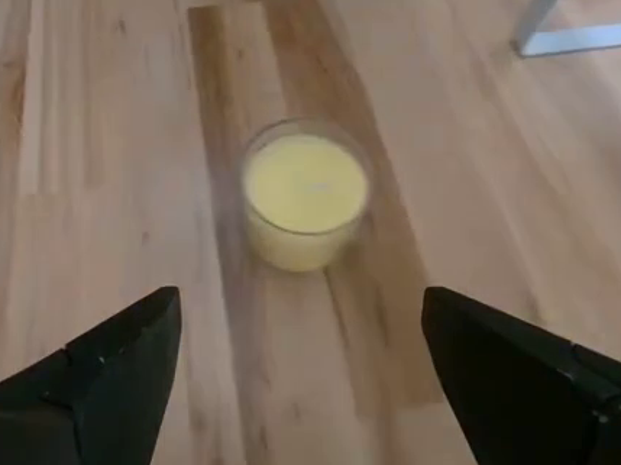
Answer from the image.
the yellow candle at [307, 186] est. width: 4 cm
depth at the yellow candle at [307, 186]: 17 cm
